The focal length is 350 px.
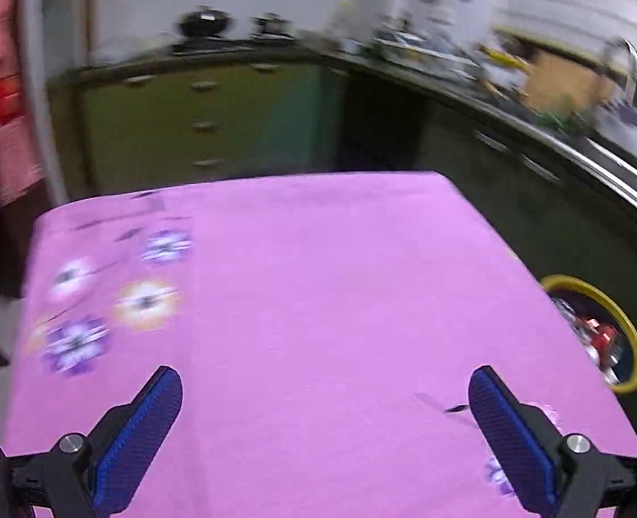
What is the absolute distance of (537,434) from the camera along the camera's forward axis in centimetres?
6.6

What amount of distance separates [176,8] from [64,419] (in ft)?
7.38

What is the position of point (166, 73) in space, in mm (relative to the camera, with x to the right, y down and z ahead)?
(-737, -905, 1410)

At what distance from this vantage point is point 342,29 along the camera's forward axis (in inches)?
82.58

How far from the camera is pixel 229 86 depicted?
1.59 meters

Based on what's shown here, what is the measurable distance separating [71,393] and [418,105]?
4.178 feet

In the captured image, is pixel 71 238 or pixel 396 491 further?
pixel 71 238

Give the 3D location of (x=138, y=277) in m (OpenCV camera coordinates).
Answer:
(-0.194, 0.019, 0.340)

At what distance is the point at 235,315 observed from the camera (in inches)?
12.37

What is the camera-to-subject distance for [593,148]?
34.76 inches

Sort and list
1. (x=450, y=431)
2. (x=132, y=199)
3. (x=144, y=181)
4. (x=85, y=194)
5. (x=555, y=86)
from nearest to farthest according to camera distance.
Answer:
(x=450, y=431) → (x=132, y=199) → (x=555, y=86) → (x=85, y=194) → (x=144, y=181)

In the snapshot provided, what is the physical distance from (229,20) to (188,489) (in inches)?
80.37

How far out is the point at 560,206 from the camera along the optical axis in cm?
73.0

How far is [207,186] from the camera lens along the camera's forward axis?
1.491 ft

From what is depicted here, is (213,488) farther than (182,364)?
No

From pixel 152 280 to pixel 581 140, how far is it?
1315 mm

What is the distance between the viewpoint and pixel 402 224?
45.1cm

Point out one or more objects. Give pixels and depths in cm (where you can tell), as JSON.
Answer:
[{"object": "pink-clothed tabletop", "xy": [305, 299], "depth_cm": 33.7}, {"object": "yellow-rimmed bin", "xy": [631, 339]}]
